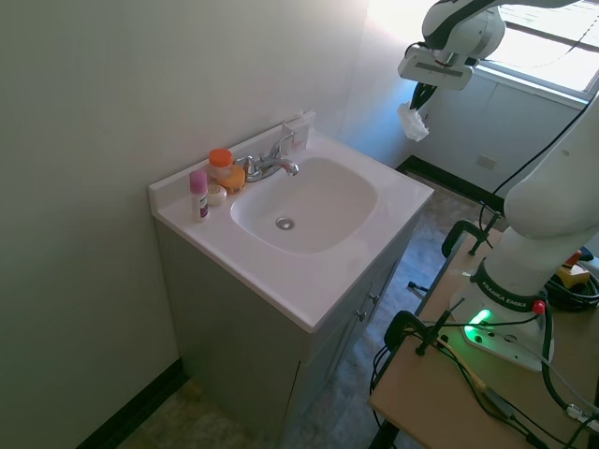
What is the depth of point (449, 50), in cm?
82.3
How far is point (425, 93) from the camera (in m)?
1.03
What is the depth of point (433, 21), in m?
0.78
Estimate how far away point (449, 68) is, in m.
0.98
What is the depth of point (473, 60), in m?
0.94
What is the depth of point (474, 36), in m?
0.79
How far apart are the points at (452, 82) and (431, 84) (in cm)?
5.4
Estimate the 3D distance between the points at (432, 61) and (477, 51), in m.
0.15
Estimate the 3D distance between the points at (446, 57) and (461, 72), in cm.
9.3
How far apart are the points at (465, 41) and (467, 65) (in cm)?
18.3
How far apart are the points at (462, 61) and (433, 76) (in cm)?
7.6
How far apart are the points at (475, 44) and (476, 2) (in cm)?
12.8
